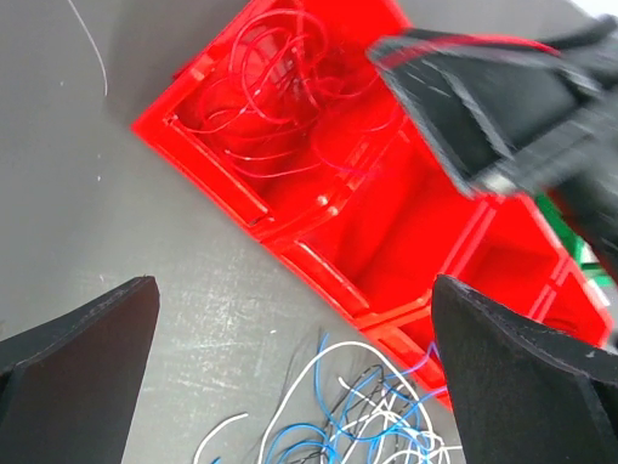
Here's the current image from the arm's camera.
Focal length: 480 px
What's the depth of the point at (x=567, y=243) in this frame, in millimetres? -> 507 mm
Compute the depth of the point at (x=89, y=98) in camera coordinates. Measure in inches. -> 12.0 in
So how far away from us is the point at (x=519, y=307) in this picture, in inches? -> 17.8 in
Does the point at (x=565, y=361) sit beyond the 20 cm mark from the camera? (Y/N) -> N
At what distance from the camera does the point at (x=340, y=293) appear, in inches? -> 14.9 in
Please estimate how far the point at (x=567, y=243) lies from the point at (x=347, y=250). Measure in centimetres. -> 25.2 cm
